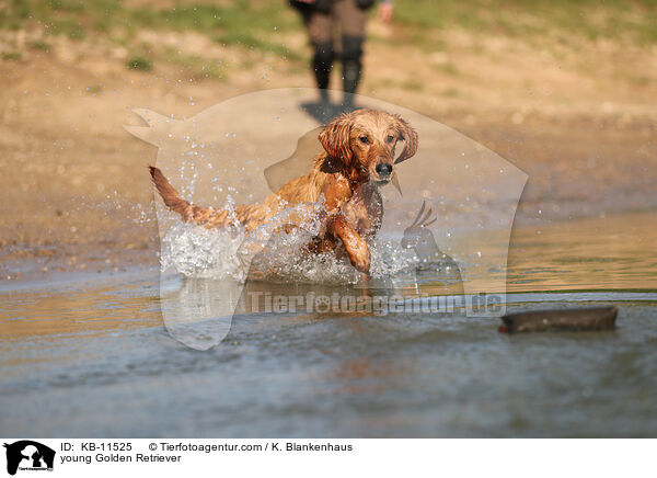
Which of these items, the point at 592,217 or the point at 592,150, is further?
the point at 592,150

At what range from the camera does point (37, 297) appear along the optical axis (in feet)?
16.5

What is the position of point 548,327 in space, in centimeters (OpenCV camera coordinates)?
(88, 35, 329)

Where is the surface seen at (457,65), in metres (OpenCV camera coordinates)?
(2.47, -3.33, 15.78)

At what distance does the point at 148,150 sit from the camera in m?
9.60

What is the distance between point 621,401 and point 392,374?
2.54 ft

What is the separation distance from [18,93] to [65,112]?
2.68 ft

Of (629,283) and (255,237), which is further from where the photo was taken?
(255,237)

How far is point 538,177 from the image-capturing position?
31.9 ft

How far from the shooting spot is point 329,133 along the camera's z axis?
5055mm

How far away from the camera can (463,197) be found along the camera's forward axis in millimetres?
8414

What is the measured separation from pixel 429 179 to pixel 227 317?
522 centimetres

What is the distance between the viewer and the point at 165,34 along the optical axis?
14.4m

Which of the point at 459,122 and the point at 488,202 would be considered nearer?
the point at 488,202

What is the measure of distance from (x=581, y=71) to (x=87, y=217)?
40.0 ft

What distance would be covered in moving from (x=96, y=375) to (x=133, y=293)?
1.94 meters

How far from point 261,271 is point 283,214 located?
0.41 metres

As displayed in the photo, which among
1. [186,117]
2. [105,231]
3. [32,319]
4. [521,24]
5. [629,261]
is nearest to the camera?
[32,319]

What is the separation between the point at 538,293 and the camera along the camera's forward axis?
4.39 metres

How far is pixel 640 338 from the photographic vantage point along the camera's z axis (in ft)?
10.4

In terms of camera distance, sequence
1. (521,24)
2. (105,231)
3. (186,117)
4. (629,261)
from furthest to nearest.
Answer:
(521,24) → (186,117) → (105,231) → (629,261)

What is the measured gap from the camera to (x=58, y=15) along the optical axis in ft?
45.7

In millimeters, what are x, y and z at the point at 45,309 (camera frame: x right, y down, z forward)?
(-1573, 392, 4570)
